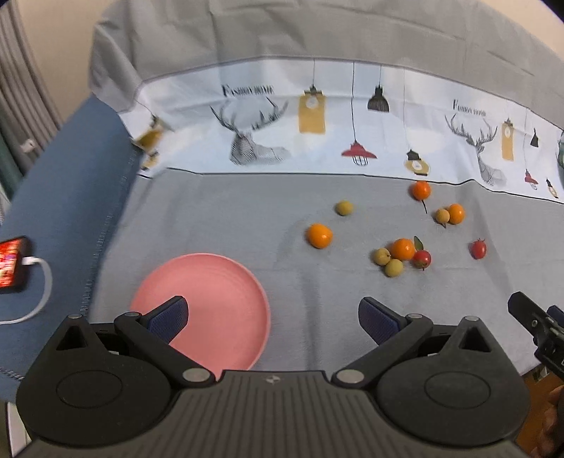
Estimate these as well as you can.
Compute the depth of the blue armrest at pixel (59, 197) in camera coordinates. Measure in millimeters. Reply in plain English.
From the viewpoint of this photo, the blue armrest at pixel (59, 197) is 308mm away.

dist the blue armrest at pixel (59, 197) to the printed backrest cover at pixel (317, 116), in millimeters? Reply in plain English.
The distance separating the blue armrest at pixel (59, 197) and the printed backrest cover at pixel (317, 116) is roughly 555mm.

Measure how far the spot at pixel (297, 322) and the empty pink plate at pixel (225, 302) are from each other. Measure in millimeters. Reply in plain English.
The actual distance between the spot at pixel (297, 322) and the empty pink plate at pixel (225, 302) is close to 104mm.

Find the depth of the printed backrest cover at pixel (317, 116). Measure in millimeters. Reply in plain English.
The estimated depth of the printed backrest cover at pixel (317, 116) from the camera is 568mm.

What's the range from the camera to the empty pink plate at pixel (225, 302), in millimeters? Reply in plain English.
The distance from the camera to the empty pink plate at pixel (225, 302) is 357mm.

